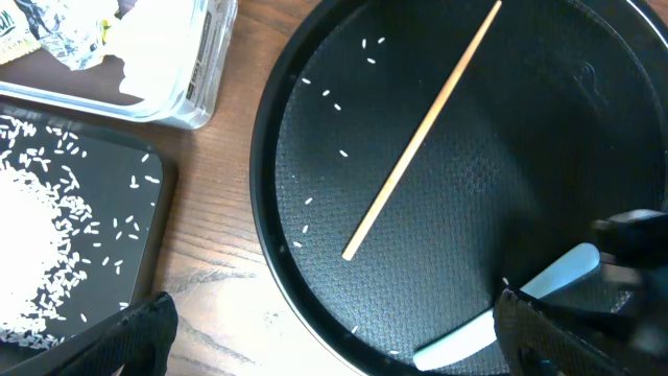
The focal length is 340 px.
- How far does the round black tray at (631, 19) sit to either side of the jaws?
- right: 23.6 centimetres
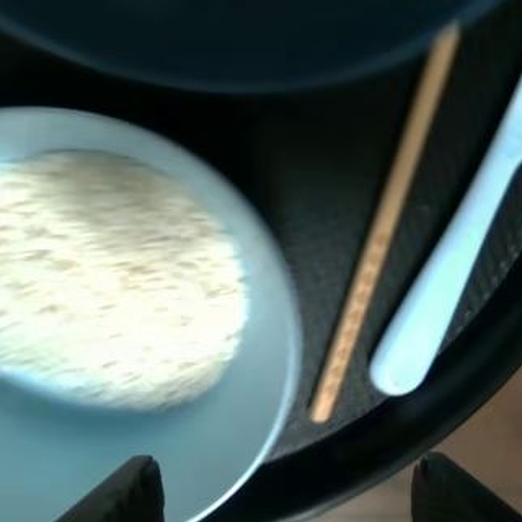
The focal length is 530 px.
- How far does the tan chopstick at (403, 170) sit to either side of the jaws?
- right: 3.9 centimetres
